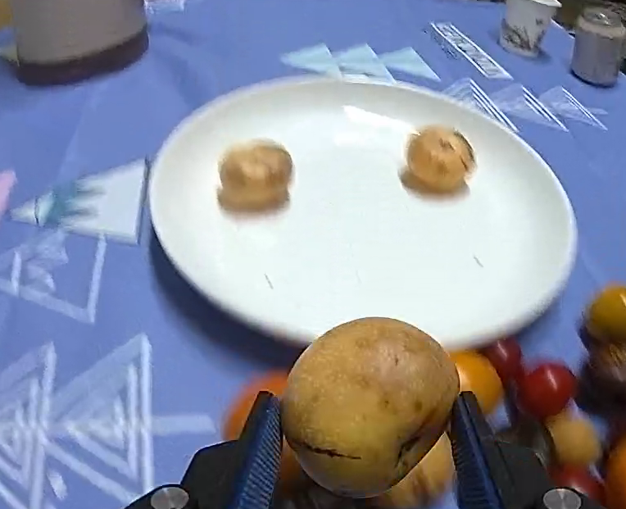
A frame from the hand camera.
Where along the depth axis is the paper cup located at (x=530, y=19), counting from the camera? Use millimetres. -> 541 millimeters.
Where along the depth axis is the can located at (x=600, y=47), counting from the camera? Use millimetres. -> 501 millimeters.
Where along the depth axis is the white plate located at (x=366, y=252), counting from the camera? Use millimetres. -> 288 millimeters.
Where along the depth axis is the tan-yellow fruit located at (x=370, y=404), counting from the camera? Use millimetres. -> 104 millimeters.
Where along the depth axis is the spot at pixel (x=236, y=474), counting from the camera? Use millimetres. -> 83 millimeters.
